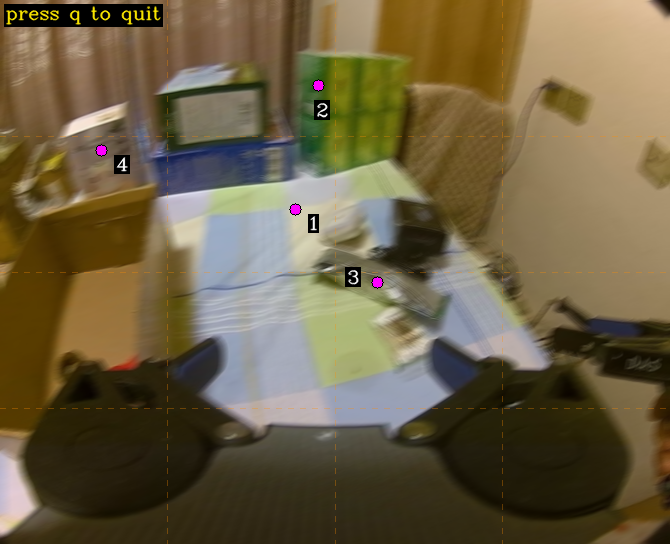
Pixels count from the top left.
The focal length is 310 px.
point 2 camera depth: 52 cm.
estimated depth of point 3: 40 cm.
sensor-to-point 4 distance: 46 cm.
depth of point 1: 56 cm.
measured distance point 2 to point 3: 39 cm.
